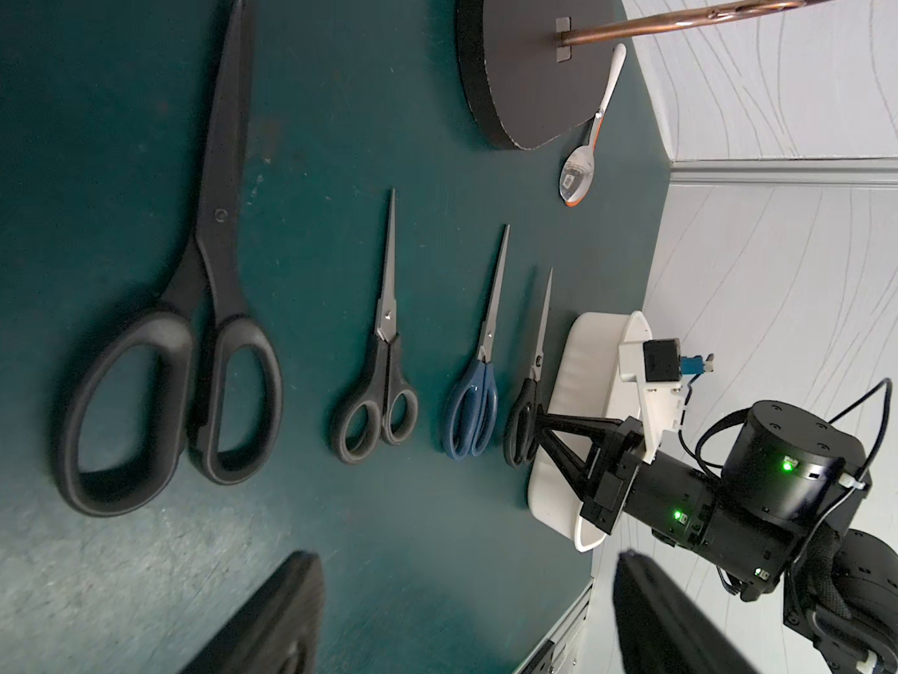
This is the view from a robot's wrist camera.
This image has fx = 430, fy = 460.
<question>Measured from the camera, is the blue-handled scissors seen at 470,414 closer or farther than the black scissors seen at 161,331?</question>
<answer>farther</answer>
<question>What sideways direction in this view does the black scissors seen at 161,331 need to be moved for it to be in line with the gripper?</question>
<answer>right</answer>
<question>Find the black scissors seen at 161,331 in the image. Is the blue-handled scissors seen at 470,414 to the right or left of it?</question>
<answer>right</answer>
<question>To reach the black scissors seen at 161,331, does the gripper need to move down or up in the image?</question>
<answer>up</answer>
